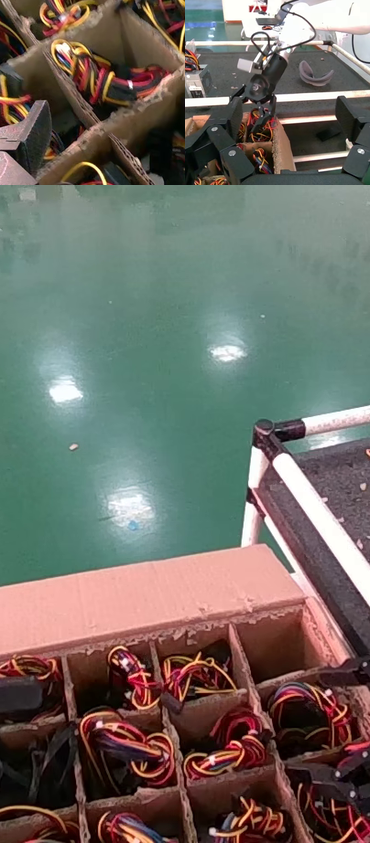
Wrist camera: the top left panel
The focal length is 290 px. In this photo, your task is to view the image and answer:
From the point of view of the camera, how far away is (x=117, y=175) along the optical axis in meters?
0.194

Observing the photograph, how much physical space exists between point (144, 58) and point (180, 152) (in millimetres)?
86

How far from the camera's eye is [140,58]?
26.5 centimetres

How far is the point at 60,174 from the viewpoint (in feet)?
0.634

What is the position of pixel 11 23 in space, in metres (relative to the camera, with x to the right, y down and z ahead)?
(-0.076, -0.065, 0.288)

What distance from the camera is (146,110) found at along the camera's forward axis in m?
0.200

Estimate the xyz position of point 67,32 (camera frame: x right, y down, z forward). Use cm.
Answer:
(-2.0, -4.9, 24.5)

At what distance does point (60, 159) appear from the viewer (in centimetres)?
18.9

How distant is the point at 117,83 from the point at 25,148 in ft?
0.321

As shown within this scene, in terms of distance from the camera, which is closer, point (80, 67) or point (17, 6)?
point (80, 67)

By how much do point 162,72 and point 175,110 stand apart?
3.2 cm

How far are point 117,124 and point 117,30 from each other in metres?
0.106

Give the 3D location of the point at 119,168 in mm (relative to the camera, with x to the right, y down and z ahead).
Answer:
(19, 52, 201)

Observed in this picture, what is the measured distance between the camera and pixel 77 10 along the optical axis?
0.258 meters

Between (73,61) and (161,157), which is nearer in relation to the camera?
(73,61)

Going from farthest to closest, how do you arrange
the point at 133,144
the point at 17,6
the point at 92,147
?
the point at 17,6, the point at 133,144, the point at 92,147

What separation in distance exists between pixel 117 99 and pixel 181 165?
0.082 m

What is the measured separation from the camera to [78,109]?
0.224 meters

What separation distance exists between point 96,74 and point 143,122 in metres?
0.050

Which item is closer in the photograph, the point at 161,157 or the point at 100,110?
the point at 100,110

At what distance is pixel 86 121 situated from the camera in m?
0.218

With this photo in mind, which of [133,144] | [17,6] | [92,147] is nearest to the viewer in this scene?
[92,147]

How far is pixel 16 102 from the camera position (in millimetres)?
191
